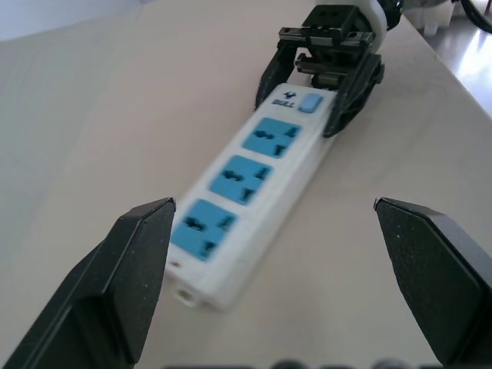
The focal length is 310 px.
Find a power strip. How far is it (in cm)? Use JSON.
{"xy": [229, 217], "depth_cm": 18.4}
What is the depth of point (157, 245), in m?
0.09
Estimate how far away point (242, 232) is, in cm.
17.6
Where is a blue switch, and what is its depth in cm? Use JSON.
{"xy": [311, 101], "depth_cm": 22.5}
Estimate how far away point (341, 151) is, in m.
0.24
